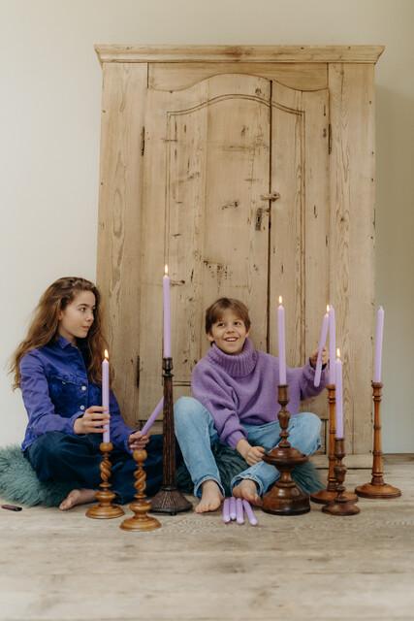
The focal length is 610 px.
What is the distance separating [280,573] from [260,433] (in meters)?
0.90

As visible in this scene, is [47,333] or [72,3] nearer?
[47,333]

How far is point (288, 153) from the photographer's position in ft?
8.05

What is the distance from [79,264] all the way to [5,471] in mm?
1003

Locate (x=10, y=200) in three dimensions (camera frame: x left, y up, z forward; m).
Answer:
(0.88, 0.49, 2.71)

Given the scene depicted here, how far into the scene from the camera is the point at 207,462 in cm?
188

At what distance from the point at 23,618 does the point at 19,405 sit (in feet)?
5.65

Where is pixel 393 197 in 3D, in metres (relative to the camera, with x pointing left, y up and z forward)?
(-0.84, 0.51, 2.76)

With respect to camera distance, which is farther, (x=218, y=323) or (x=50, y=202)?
(x=50, y=202)

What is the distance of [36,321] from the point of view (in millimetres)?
2205

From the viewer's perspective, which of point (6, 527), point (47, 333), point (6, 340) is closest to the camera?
point (6, 527)

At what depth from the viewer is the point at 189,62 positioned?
97.0 inches

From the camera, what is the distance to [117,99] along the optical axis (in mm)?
2463

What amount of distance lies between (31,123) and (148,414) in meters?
1.40

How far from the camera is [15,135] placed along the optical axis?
8.93 feet

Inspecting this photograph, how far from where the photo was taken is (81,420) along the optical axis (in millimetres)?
1793

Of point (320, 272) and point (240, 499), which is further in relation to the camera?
point (320, 272)

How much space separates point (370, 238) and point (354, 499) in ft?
3.63

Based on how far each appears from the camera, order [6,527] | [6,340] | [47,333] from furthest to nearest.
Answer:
[6,340] → [47,333] → [6,527]

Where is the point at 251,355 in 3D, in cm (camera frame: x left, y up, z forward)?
(-16, -17, 224)

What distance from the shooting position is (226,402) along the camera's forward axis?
212 cm

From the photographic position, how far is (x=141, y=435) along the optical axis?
1.68 metres

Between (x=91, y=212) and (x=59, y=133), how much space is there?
38 centimetres
